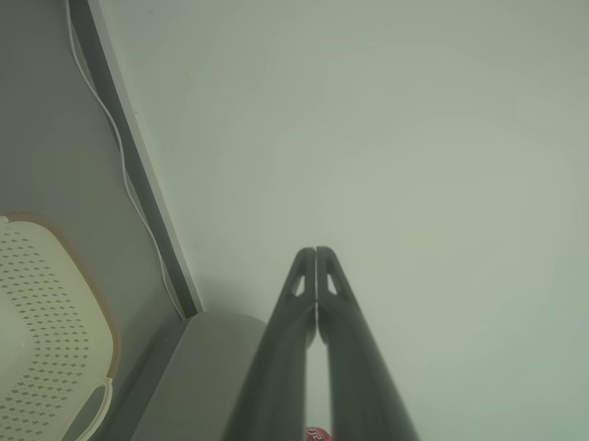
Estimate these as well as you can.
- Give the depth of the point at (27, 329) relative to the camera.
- 47.8 cm.
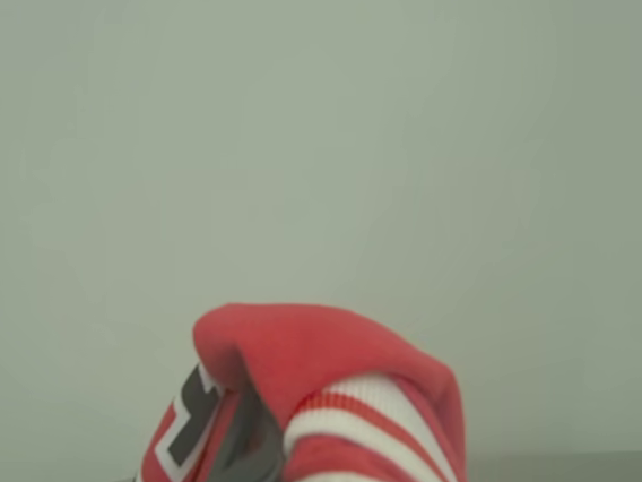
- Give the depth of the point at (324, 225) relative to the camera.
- 76.9 cm.
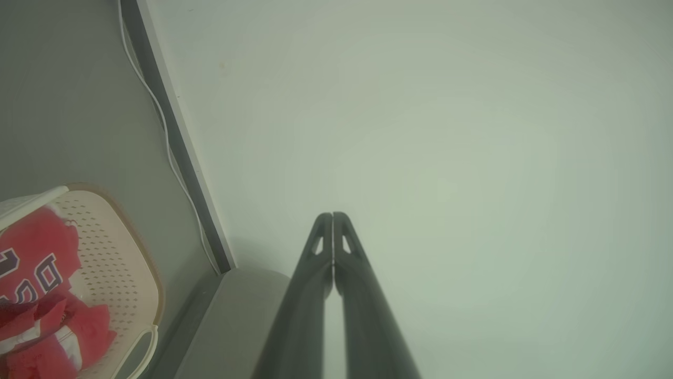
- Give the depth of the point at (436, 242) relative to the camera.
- 85.5 cm.
